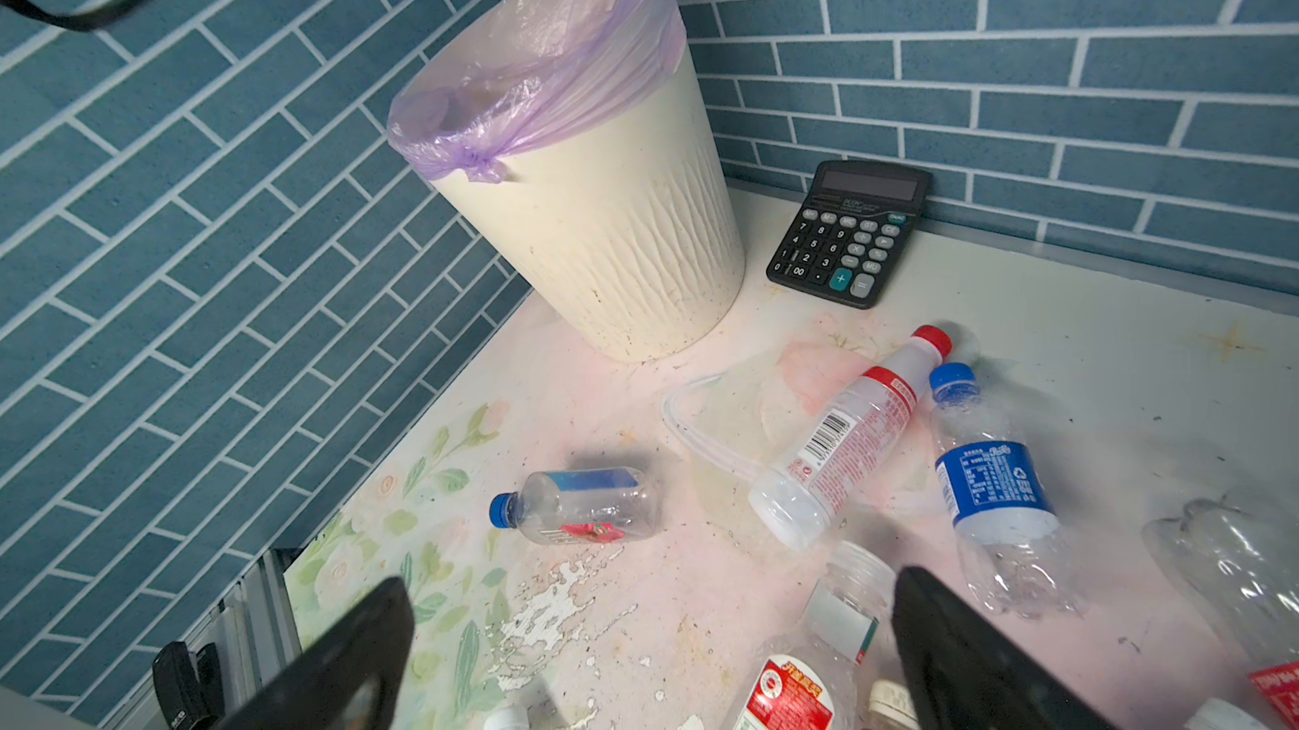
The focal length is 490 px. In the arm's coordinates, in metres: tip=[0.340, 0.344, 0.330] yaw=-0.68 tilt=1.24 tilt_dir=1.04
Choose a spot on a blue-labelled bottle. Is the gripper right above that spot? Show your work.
Blue-labelled bottle: pixel (1016, 554)
Where the gripper would land: below the image
Offset right in the image ≈ 0.124 m
Offset up in the image ≈ 0.068 m
Image right, in the arm's axes = (cos(yaw), sin(yaw)) = (cos(-0.68), sin(-0.68)) = (0.778, -0.629)
Image up, in the arm's axes = (-sin(yaw), cos(yaw)) = (0.629, 0.778)
Move = offset right * image right + offset up * image up = 0.124 * (0.778, -0.629) + 0.068 * (0.629, 0.778) = (0.139, -0.025) m
Target = tip + move = (0.340, 0.344) + (0.139, -0.025) = (0.479, 0.319) m
Distance to move = sqrt(0.139^2 + (-0.025)^2) = 0.141 m
Lined up (within 0.02 m)? 0.141 >= 0.02, so no
